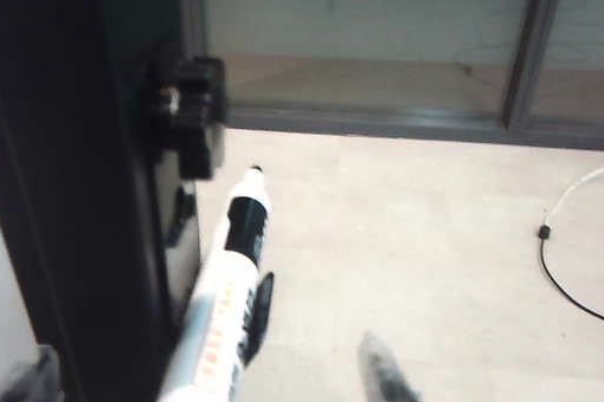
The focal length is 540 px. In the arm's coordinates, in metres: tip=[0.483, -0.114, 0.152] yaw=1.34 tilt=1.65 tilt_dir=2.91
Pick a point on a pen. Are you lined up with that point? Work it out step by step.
Pen: at (225, 310)
Where the gripper would land if it went straight down: (211, 385)
Offset right in the image ≈ 0.001 m
Offset up in the image ≈ 0.019 m
Image right, in the arm's axes = (cos(yaw), sin(yaw)) = (cos(1.34), sin(1.34)) = (0.229, 0.973)
Image up, in the arm's axes = (-sin(yaw), cos(yaw)) = (-0.973, 0.229)
Move = offset right × image right + offset up × image up = 0.001 × (0.229, 0.973) + 0.019 × (-0.973, 0.229) = (-0.018, 0.005) m
Target = tip + move = (0.483, -0.114) + (-0.018, 0.005) = (0.465, -0.109) m
Length of the move = √((-0.018)² + 0.005²) = 0.019 m
Lined up (within 0.02 m)? 0.019 < 0.02, so yes
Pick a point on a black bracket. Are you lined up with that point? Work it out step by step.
Black bracket: at (190, 115)
Where the gripper would land if it went straight down: (211, 385)
Offset right in the image ≈ -0.004 m
Offset up in the image ≈ 0.014 m
Image right, in the arm's axes = (cos(yaw), sin(yaw)) = (cos(1.34), sin(1.34)) = (0.229, 0.973)
Image up, in the arm's axes = (-sin(yaw), cos(yaw)) = (-0.973, 0.229)
Move = offset right × image right + offset up × image up = -0.004 × (0.229, 0.973) + 0.014 × (-0.973, 0.229) = (-0.015, -0.001) m
Target = tip + move = (0.483, -0.114) + (-0.015, -0.001) = (0.468, -0.115) m
Length of the move = √((-0.015)² + (-0.001)²) = 0.015 m
Lined up (within 0.02 m)? 0.015 < 0.02, so yes
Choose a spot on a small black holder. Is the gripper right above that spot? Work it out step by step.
Small black holder: at (257, 316)
Where the gripper would land if it went straight down: (211, 385)
Offset right in the image ≈ 0.007 m
Offset up in the image ≈ 0.021 m
Image right, in the arm's axes = (cos(yaw), sin(yaw)) = (cos(1.34), sin(1.34)) = (0.229, 0.973)
Image up, in the arm's axes = (-sin(yaw), cos(yaw)) = (-0.973, 0.229)
Move = offset right × image right + offset up × image up = 0.007 × (0.229, 0.973) + 0.021 × (-0.973, 0.229) = (-0.019, 0.012) m
Target = tip + move = (0.483, -0.114) + (-0.019, 0.012) = (0.464, -0.102) m
Length of the move = √((-0.019)² + 0.012²) = 0.022 m
Lined up (within 0.02 m)? 0.022 ≥ 0.02, so no
